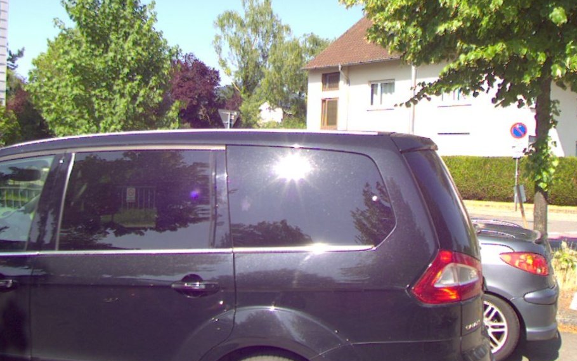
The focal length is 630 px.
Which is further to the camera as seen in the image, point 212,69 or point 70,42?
point 212,69

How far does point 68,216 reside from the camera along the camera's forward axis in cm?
326

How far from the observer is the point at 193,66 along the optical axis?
47.2 m

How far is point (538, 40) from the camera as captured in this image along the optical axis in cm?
742

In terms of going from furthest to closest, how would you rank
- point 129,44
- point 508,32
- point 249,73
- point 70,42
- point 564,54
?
point 249,73
point 70,42
point 129,44
point 508,32
point 564,54

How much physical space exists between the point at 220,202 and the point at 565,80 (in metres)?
6.78

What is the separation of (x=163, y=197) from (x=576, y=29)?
19.9 feet

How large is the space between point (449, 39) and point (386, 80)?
2598cm

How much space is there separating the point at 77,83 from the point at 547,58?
11325mm

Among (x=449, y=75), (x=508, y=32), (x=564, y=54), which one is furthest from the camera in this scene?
(x=449, y=75)

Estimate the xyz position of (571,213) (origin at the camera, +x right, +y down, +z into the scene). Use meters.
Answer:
(9.41, 1.07, 21.86)

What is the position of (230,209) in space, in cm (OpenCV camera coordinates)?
(-29, 14, 303)

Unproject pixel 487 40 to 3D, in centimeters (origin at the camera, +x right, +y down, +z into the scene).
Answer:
(236, -161, 771)

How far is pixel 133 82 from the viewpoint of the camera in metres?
15.6

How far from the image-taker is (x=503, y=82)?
8239mm

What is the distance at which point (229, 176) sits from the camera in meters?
3.16

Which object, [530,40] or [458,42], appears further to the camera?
[458,42]

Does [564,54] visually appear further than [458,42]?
No

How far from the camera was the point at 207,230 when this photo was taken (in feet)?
10.0

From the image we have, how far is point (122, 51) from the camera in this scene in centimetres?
1561

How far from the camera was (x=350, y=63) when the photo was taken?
34.9 metres

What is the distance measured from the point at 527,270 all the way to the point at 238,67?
4997 cm

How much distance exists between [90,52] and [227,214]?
14.6 metres
